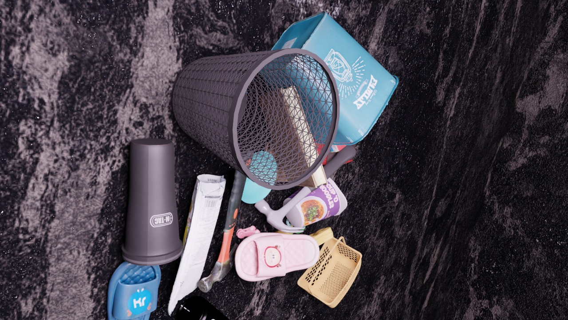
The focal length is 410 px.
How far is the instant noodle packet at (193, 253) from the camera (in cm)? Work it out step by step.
Edges: (201, 174), (170, 314)
Real span parallel to the image plane ≈ 29.7 cm
Span in the image = √((201 - 170)² + (314 - 174)²) = 143 px
Depth = focal length × real span / span in the image = 410 × 29.7 / 143 = 85.2 cm
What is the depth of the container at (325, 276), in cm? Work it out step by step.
Edges: (343, 237), (305, 290)
Real span parallel to the image plane ≈ 19.7 cm
Span in the image = √((343 - 305)² + (290 - 237)²) = 65 px
Depth = focal length × real span / span in the image = 410 × 19.7 / 65 = 124.3 cm
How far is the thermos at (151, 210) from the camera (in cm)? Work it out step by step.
Edges: (152, 138), (151, 265)
Real span parallel to the image plane ≈ 22.5 cm
Span in the image = √((152 - 151)² + (265 - 138)²) = 127 px
Depth = focal length × real span / span in the image = 410 × 22.5 / 127 = 72.6 cm
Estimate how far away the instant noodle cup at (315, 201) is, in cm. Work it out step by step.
Edges: (291, 225), (339, 188)
Real span parallel to the image plane ≈ 15.8 cm
Span in the image = √((339 - 291)² + (225 - 188)²) = 61 px
Depth = focal length × real span / span in the image = 410 × 15.8 / 61 = 106.2 cm
